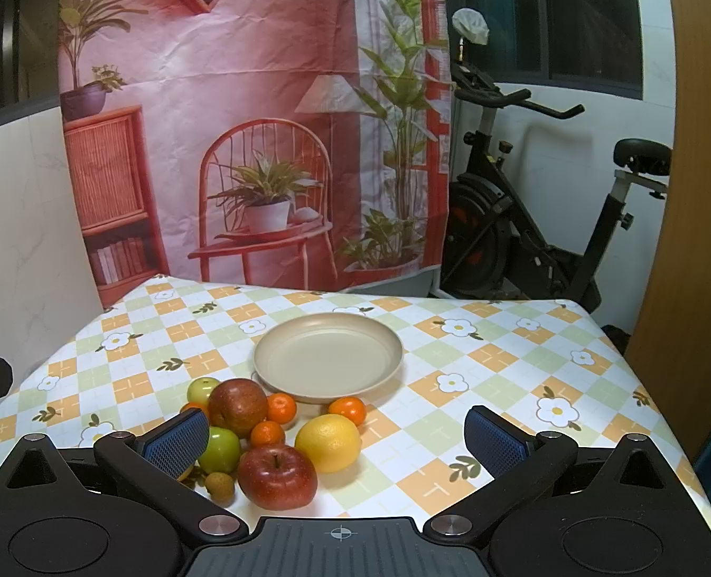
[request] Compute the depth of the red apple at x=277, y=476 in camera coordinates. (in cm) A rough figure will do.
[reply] 29 centimetres.
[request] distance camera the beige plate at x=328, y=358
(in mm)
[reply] 533 millimetres.
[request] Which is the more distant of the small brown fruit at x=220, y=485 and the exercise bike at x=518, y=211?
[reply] The exercise bike.
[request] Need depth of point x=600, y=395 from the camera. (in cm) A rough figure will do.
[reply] 44 centimetres.
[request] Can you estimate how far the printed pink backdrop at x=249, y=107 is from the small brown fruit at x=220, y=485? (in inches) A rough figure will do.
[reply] 38 inches.
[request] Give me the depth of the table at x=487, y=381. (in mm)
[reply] 485 millimetres.
